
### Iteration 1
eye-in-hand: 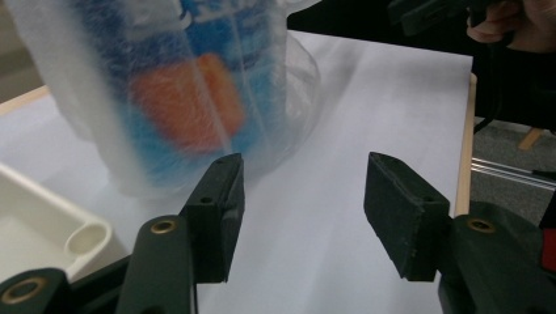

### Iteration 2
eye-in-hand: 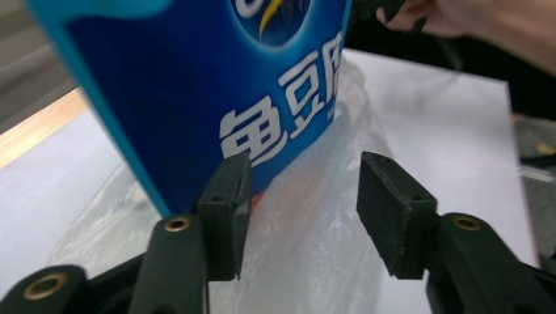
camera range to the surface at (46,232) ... 25 cm.
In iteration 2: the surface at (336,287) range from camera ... 22 cm.
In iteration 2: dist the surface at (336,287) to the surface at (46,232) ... 25 cm.
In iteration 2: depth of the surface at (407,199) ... 7 cm.
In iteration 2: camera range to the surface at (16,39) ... 121 cm.
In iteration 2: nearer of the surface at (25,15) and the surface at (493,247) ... The surface at (493,247).
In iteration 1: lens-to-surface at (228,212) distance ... 8 cm.
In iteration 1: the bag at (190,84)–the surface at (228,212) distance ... 15 cm.
